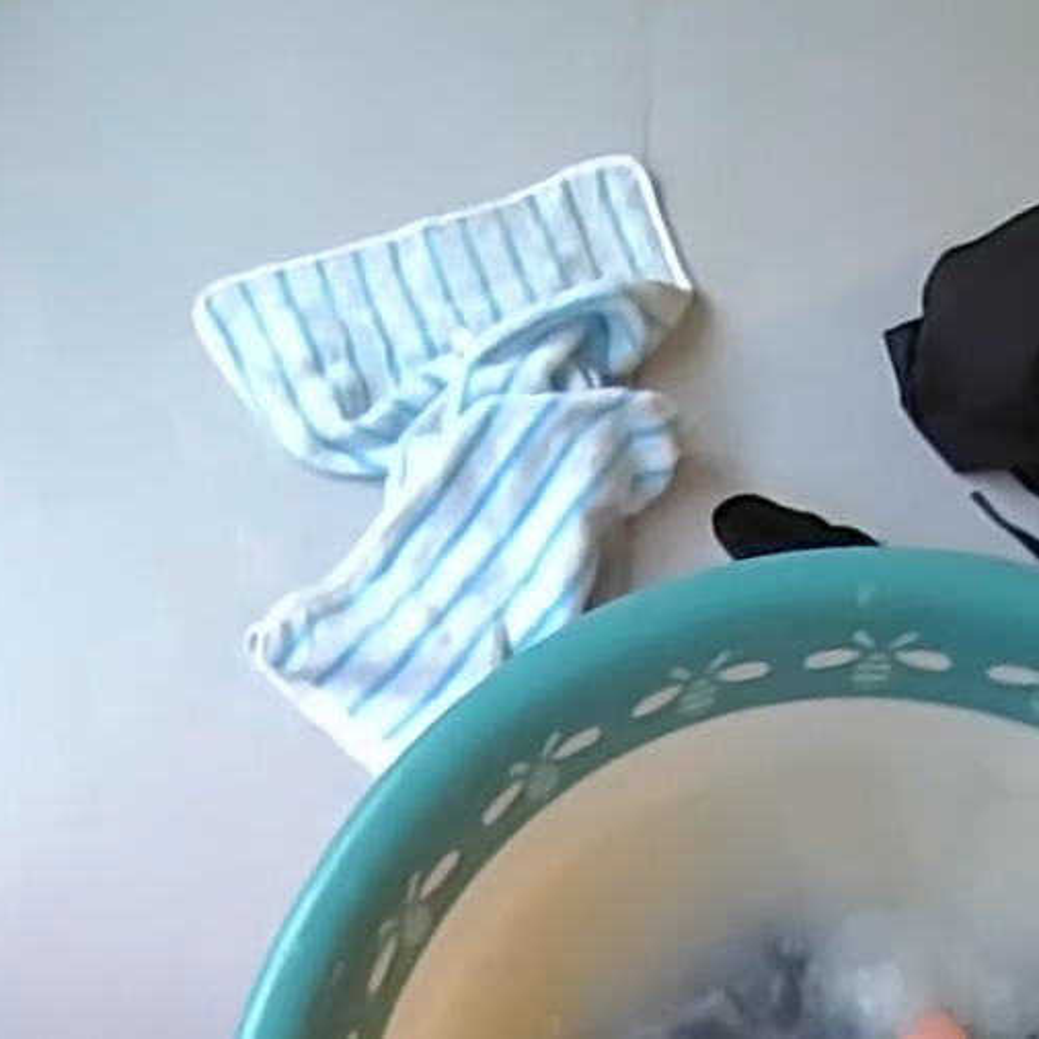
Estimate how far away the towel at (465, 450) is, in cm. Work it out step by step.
Edges: (234, 393), (680, 248)
Physical span ≈ 28.6 cm
Span in the image = √((680 − 234)² + (393 − 248)²) = 469 px
Focal length ≈ 1400 px
Distance = focal length × physical span / span in the image = 1400 × 28.6 / 469 = 85.4 cm
